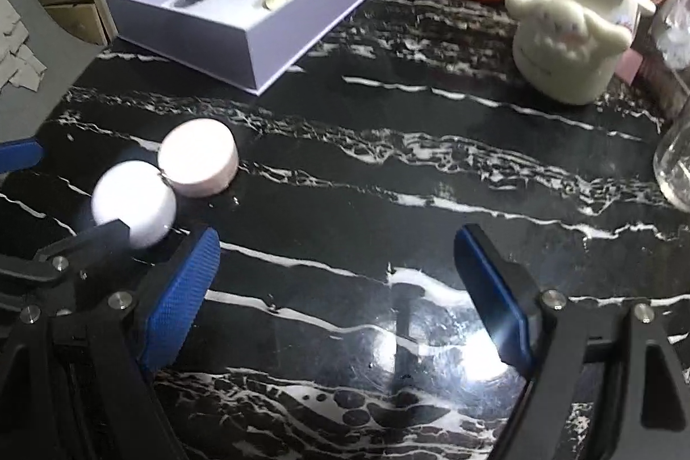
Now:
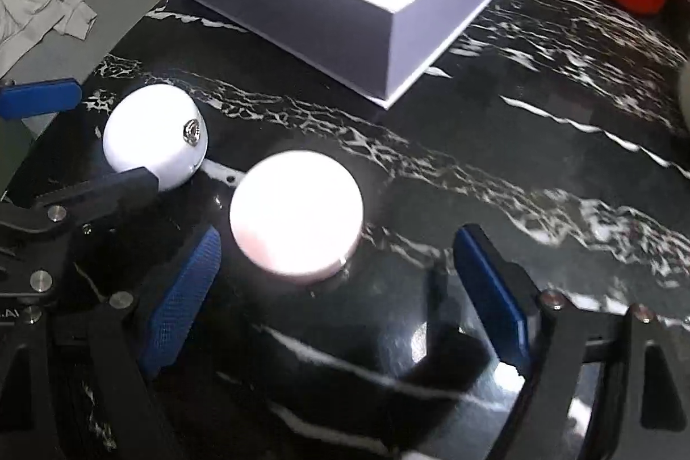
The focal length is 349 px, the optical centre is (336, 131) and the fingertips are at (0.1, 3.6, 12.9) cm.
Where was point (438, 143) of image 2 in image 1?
[293, 111]
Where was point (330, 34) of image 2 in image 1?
[218, 52]
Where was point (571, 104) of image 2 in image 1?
[403, 75]
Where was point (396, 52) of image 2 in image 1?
[254, 56]
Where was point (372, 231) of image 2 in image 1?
[246, 165]
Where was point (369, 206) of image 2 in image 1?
[243, 151]
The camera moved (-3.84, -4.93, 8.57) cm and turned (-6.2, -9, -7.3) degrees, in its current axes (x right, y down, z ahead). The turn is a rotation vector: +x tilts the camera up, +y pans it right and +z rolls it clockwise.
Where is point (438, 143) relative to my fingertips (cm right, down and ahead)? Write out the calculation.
In image 1: (293, 111)
Lens distortion: small
Without the rotation = (293, 111) rotated by (6.2, 9, 7.3) degrees = (353, 71)
Parallax in x = 353 - 438 = -85 px
Pixels from centre = 353 - 336 = 17 px
Depth = (focal length * move right - pixels from centre * move ahead) / parallax = (349 * (-3.84) - 17 * 8.57) / (-85) = (-1340.16 - 145.69) / (-85) = -1485.85 / (-85) = 17.5 cm
Right of the camera ≈ 5.3 cm
Down from the camera ≈ 0.6 cm
From the fingertips = (right, down, depth) - fingertips = (5.3, 0.6, 17.5) - (0.1, 3.6, 12.9) = (5.2, -3.0, 4.6) cm
Between the fingers? no
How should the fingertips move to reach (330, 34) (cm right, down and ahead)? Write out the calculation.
In image 1: (218, 52)
Lens distortion: too large to triangulate
Depth ≈ 17.3 cm
Right of the camera ≈ -0.3 cm
Down from the camera ≈ -5.0 cm
From the fingertips = (right, down, depth) - fingertips = (-0.3, -5.0, 17.3) - (0.1, 3.6, 12.9) = (-0.4, -8.6, 4.4) cm
Between the fingers? no
